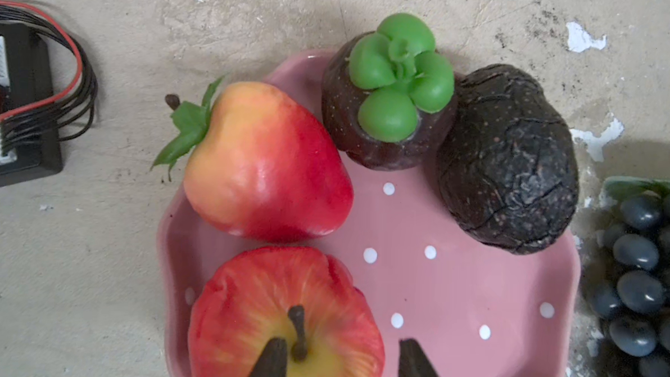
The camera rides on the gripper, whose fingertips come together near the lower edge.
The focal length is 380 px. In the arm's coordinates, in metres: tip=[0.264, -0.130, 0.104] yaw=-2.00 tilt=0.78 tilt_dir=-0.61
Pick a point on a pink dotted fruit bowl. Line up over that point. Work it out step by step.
Pink dotted fruit bowl: at (459, 282)
Spot straight below the gripper: (330, 349)
Offset right in the picture ≈ 0.075 m
Offset up in the picture ≈ 0.016 m
Picture right, in the arm's axes = (cos(yaw), sin(yaw)) = (cos(-2.00), sin(-2.00)) = (-0.416, -0.909)
Picture up, in the arm's axes = (-sin(yaw), cos(yaw)) = (0.909, -0.416)
Move = offset right × picture right + offset up × picture up = 0.075 × (-0.416, -0.909) + 0.016 × (0.909, -0.416) = (-0.017, -0.075) m
New position = tip + move = (0.264, -0.130) + (-0.017, -0.075) = (0.247, -0.205) m
Length of the move = √((-0.017)² + (-0.075)²) = 0.077 m
Lined up before the move (within 0.02 m)? 0.077 ≥ 0.02, so no
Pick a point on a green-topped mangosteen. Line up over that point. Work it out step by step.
Green-topped mangosteen: at (389, 96)
Spot straight below the gripper: (330, 349)
Offset right in the picture ≈ 0.022 m
Offset up in the picture ≈ 0.081 m
Picture right, in the arm's axes = (cos(yaw), sin(yaw)) = (cos(-2.00), sin(-2.00)) = (-0.416, -0.909)
Picture up, in the arm's axes = (-sin(yaw), cos(yaw)) = (0.909, -0.416)
Move = offset right × picture right + offset up × picture up = 0.022 × (-0.416, -0.909) + 0.081 × (0.909, -0.416) = (0.064, -0.054) m
New position = tip + move = (0.264, -0.130) + (0.064, -0.054) = (0.328, -0.184) m
Length of the move = √(0.064² + (-0.054)²) = 0.084 m
Lined up before the move (within 0.02 m)? 0.084 ≥ 0.02, so no
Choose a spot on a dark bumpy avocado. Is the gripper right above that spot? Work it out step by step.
Dark bumpy avocado: at (508, 160)
Spot straight below the gripper: (330, 349)
Offset right in the picture ≈ 0.072 m
Offset up in the picture ≈ 0.061 m
Picture right, in the arm's axes = (cos(yaw), sin(yaw)) = (cos(-2.00), sin(-2.00)) = (-0.416, -0.909)
Picture up, in the arm's axes = (-sin(yaw), cos(yaw)) = (0.909, -0.416)
Move = offset right × picture right + offset up × picture up = 0.072 × (-0.416, -0.909) + 0.061 × (0.909, -0.416) = (0.025, -0.091) m
New position = tip + move = (0.264, -0.130) + (0.025, -0.091) = (0.289, -0.221) m
Length of the move = √(0.025² + (-0.091)²) = 0.094 m
Lined up (within 0.02 m)? 0.094 ≥ 0.02, so no
